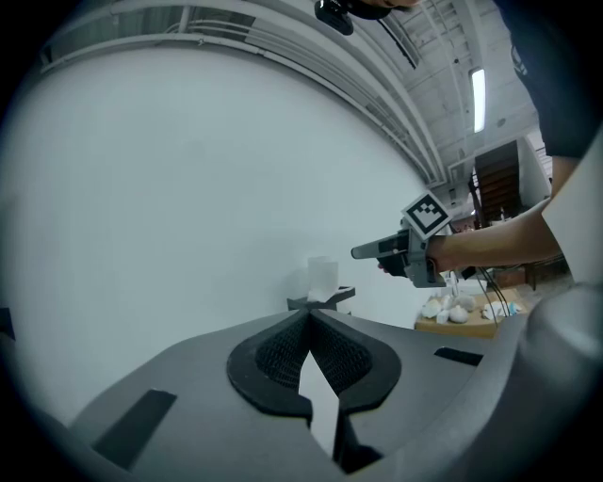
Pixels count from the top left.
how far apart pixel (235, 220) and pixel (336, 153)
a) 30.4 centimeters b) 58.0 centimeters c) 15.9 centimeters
b) 58.0 centimeters
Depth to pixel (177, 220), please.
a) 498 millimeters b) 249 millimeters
b) 249 millimeters
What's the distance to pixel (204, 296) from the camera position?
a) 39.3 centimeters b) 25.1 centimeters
b) 25.1 centimeters
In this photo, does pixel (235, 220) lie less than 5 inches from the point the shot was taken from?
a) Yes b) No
b) No
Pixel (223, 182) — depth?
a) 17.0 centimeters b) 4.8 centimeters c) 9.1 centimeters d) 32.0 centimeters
d) 32.0 centimeters
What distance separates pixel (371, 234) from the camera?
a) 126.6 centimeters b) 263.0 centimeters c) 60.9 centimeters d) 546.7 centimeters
c) 60.9 centimeters
